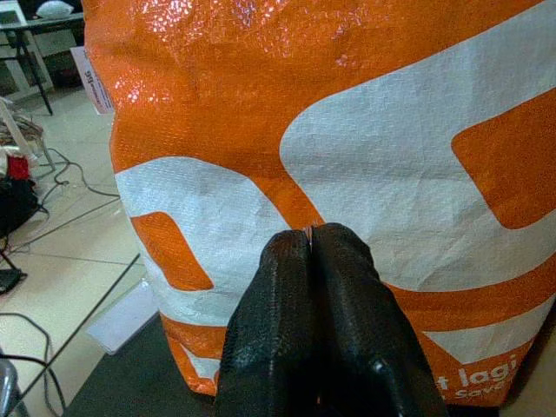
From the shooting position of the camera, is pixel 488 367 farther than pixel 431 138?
Yes

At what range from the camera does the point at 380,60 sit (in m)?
0.129

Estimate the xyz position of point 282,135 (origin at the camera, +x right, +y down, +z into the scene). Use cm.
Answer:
(0.2, -3.2, 15.4)

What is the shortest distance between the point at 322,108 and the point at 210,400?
0.271 m

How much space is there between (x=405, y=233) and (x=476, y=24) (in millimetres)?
88

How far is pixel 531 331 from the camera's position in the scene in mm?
194

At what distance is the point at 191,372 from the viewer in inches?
11.46

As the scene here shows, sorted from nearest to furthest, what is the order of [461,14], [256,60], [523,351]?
[461,14] < [256,60] < [523,351]

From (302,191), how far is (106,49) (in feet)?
0.432

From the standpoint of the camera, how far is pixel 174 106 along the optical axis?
0.169 metres

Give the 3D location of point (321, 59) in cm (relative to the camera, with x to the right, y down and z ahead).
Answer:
(1.7, -5.7, 13.4)

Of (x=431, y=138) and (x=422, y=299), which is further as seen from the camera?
(x=422, y=299)

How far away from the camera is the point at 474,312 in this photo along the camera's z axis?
0.185 meters

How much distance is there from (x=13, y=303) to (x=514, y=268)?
133.7 cm

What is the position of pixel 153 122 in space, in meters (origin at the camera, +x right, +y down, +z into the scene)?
(-0.064, -0.044, 0.180)

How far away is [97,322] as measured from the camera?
14.75 inches

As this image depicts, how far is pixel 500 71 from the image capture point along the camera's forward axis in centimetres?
12.6

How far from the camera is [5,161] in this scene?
4.232 ft

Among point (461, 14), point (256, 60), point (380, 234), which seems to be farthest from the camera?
point (380, 234)

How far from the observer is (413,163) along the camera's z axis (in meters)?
0.146

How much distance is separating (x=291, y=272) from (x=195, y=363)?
0.250 meters

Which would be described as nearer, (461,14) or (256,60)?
(461,14)

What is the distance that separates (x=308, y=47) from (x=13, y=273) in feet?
4.604
